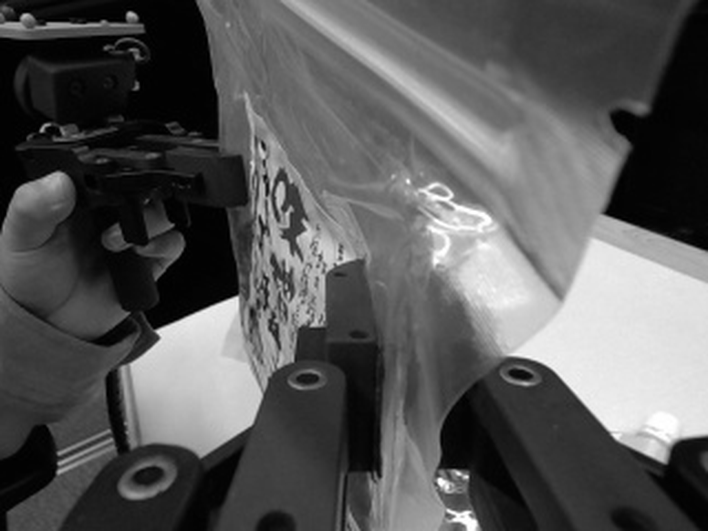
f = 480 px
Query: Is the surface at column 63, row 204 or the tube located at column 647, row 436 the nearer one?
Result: The surface at column 63, row 204.
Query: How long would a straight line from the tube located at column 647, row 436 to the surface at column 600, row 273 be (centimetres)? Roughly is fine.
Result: Approximately 21 centimetres.
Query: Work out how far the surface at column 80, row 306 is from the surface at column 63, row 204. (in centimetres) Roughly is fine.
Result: Approximately 9 centimetres.
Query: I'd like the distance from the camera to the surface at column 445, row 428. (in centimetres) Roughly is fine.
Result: Approximately 8 centimetres.
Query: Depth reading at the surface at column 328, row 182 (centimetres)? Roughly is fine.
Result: Approximately 11 centimetres.
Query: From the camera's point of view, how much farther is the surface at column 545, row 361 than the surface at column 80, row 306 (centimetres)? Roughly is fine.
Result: Approximately 11 centimetres.
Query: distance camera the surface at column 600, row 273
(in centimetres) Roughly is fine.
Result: Approximately 49 centimetres.
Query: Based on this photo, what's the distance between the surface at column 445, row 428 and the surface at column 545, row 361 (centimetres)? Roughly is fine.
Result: Approximately 36 centimetres.
